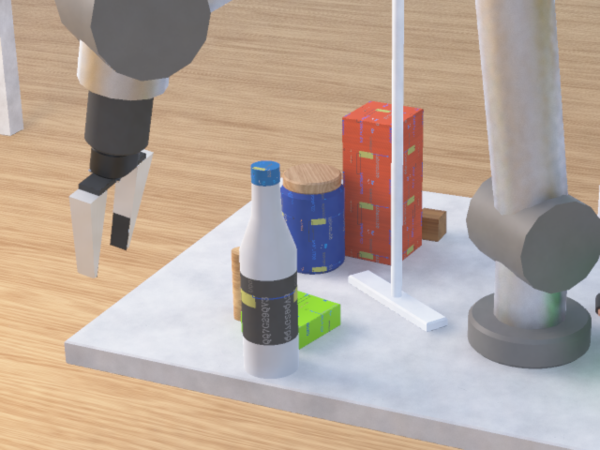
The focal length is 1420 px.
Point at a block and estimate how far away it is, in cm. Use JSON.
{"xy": [433, 224], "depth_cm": 184.1}
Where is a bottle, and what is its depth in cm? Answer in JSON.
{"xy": [268, 281], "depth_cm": 147.3}
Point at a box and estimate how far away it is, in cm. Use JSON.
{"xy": [376, 181], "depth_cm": 174.9}
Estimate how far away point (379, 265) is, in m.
1.783
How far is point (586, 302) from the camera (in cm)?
167.4
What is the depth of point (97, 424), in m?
2.688
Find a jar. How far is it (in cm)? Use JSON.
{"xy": [315, 216], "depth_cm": 172.6}
